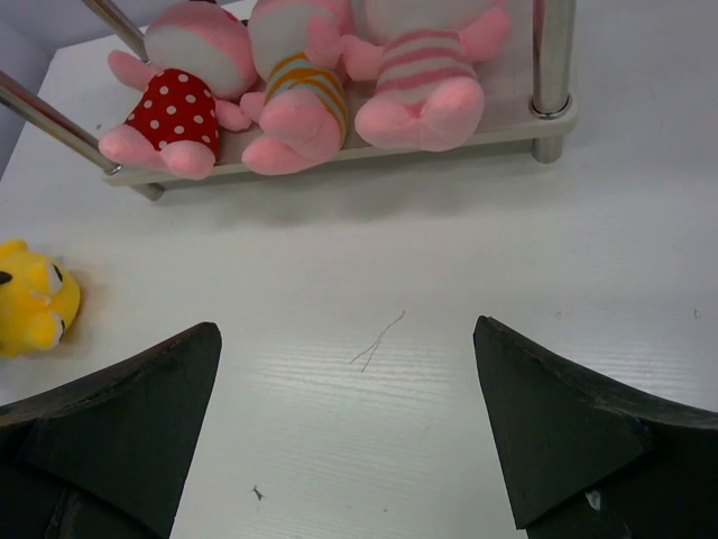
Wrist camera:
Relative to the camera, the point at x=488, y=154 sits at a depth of 41.7 cm.
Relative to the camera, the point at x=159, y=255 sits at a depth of 52.1 cm.
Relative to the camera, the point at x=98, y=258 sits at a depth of 55.6 cm.
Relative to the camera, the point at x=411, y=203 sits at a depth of 42.7 cm.
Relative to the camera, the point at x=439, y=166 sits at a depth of 43.1 cm.
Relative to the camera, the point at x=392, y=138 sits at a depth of 32.1 cm.
